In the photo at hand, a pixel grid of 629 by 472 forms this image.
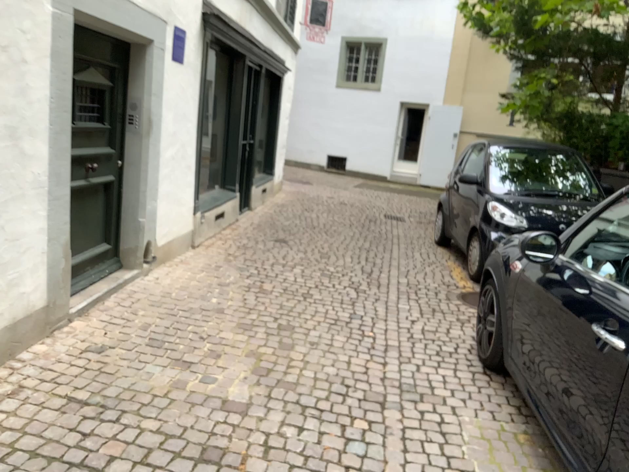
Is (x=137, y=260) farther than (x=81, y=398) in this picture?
Yes

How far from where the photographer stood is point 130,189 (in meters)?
4.25

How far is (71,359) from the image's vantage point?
285 centimetres

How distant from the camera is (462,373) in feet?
10.9

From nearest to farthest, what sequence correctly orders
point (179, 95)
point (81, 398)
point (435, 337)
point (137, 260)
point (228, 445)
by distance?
1. point (228, 445)
2. point (81, 398)
3. point (435, 337)
4. point (137, 260)
5. point (179, 95)

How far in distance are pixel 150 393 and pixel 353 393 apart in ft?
3.59

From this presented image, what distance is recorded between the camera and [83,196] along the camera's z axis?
371cm

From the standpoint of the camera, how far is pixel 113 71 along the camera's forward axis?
12.8 feet

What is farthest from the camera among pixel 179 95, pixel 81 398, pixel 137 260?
pixel 179 95

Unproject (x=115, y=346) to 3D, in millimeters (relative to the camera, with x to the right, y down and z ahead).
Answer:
(-1128, 642, 3064)

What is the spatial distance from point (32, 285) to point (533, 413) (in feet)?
9.33

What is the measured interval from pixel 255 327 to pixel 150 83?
7.05ft

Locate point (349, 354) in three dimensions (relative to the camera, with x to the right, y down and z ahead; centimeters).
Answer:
(26, 77, 344)

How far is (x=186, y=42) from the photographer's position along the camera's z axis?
4762 millimetres

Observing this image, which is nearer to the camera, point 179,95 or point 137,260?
point 137,260

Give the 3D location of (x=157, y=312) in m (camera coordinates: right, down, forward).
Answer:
(-1.06, 0.53, 3.66)

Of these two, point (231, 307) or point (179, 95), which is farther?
point (179, 95)

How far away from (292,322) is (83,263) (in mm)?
1557

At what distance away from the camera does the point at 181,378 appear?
2.83 m

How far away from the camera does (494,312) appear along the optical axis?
336 cm

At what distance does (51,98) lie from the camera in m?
2.88

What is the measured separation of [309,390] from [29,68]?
2219 mm

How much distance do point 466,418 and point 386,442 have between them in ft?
1.80
